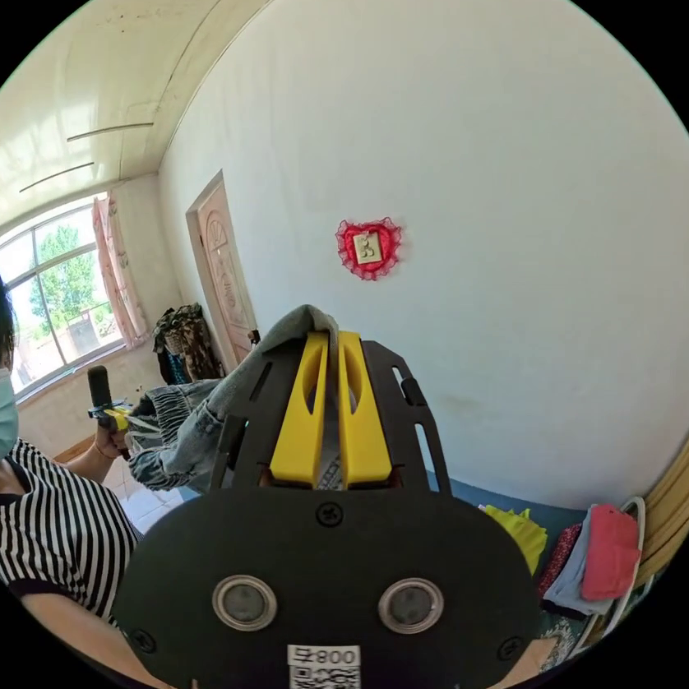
Could you estimate how far the surface at x=249, y=174 is from the camera? In cm, please. No need to be exact.

117 centimeters

The surface at x=196, y=316 and the surface at x=326, y=191: distance? In cm, please. No need to be exact.

242 centimeters

What is the direct line distance between the surface at x=392, y=301 and the surface at x=310, y=237? In cm, please. No need to be exact.

54 centimeters

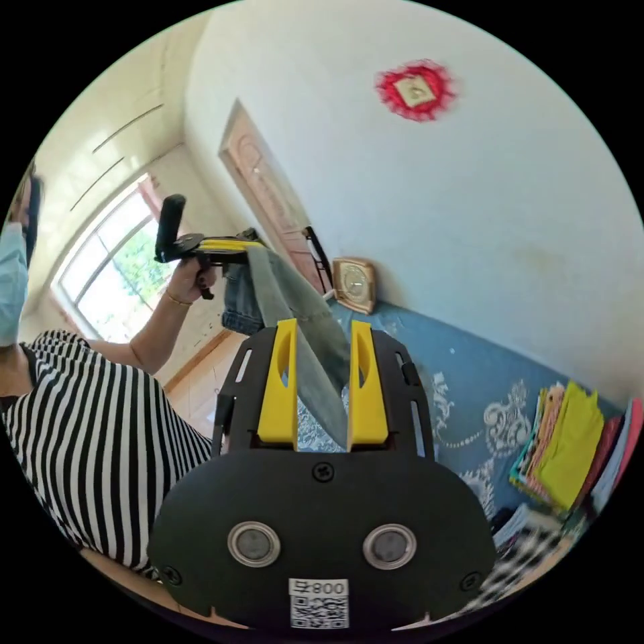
Could you estimate how far the surface at x=448, y=351 is from the camera? In cm, please. No need to be exact.

74 centimeters

The surface at x=422, y=358 and the surface at x=471, y=298: distance? In cm, please. No need to be exact.

35 centimeters

What is the direct line distance between the surface at x=342, y=277 and the surface at x=260, y=406? In cm, please. No need to be exact.

116 centimeters

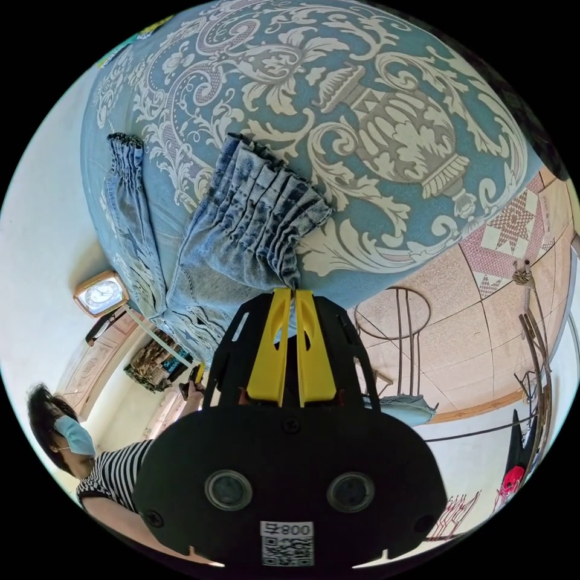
Could you estimate how far the surface at x=342, y=288 is from the camera? In cm, please. No need to be exact.

18 centimeters

The surface at x=421, y=301 and the surface at x=320, y=283: distance? In cm, please. No need to be exact.

92 centimeters

What is the direct line distance between the surface at x=299, y=145 and the surface at x=417, y=236? In cm, please. No need to be exact.

12 centimeters

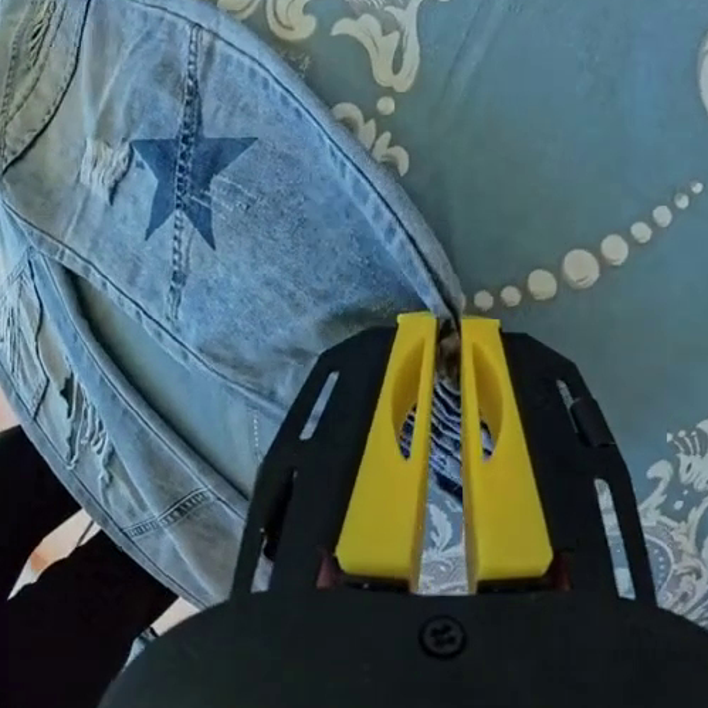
Could you estimate how far the surface at x=686, y=7 is from the camera? In cm, please. No need to be exact.

10 centimeters

The surface at x=637, y=121 and the surface at x=680, y=317: distance? In cm, please. No need to be exact.

10 centimeters

What is the direct line distance between the surface at x=470, y=14 and the surface at x=670, y=101? In cm, please. No need to be exact.

10 centimeters

